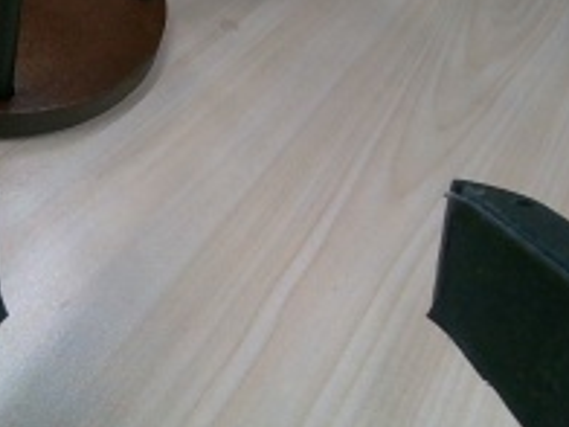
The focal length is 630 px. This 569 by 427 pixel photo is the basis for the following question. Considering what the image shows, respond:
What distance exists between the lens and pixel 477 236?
0.09 m

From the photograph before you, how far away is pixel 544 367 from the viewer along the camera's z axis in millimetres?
78

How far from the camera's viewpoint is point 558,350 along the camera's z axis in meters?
0.08

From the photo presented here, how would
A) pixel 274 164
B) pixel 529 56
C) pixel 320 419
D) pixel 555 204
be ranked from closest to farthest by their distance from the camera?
pixel 320 419
pixel 274 164
pixel 555 204
pixel 529 56

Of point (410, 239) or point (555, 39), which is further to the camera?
point (555, 39)

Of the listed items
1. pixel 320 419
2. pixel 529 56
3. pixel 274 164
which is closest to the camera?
pixel 320 419

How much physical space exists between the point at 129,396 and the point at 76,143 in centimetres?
7.1

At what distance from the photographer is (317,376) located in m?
0.16

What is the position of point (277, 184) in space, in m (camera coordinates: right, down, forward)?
(-0.003, -0.009, 0.190)

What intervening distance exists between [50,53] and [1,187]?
42mm

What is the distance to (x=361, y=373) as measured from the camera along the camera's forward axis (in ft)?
0.55

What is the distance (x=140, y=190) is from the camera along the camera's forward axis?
16.9 cm

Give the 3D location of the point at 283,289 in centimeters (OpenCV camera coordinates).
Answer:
(-0.1, 2.0, 17.1)

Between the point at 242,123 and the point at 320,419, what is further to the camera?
the point at 242,123

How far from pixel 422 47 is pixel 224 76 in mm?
90

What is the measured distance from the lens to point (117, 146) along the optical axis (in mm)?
174

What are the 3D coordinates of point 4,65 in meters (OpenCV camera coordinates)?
(-0.068, -0.036, 0.141)

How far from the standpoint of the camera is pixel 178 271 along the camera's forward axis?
161 millimetres

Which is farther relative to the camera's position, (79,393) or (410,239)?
(410,239)

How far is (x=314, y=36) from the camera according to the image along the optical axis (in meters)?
0.23

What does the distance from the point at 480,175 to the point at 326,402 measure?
105mm

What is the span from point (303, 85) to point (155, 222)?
0.08m

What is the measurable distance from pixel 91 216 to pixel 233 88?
7.0 cm
